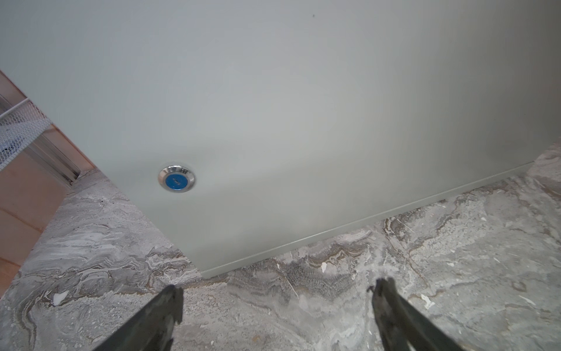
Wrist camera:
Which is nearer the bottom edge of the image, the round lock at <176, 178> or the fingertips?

the fingertips

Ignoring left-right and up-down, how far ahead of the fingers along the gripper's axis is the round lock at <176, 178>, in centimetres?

7.8 centimetres

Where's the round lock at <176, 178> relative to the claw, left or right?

left

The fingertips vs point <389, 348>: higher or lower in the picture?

higher

